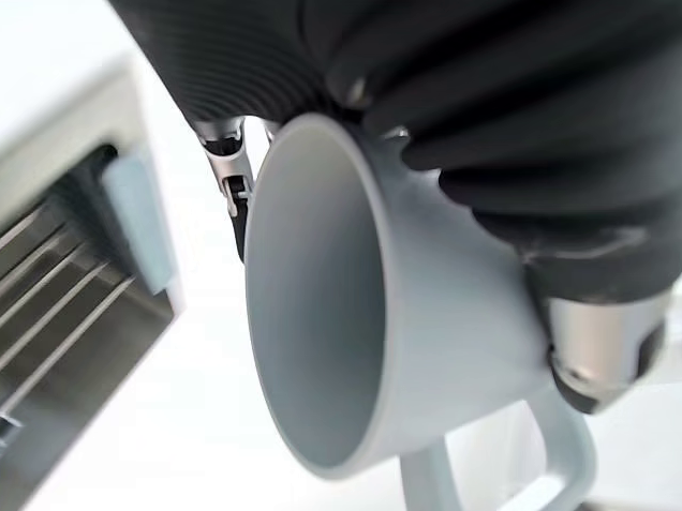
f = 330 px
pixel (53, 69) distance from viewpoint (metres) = 0.170
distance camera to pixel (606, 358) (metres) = 0.070
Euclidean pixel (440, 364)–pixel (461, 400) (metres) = 0.014
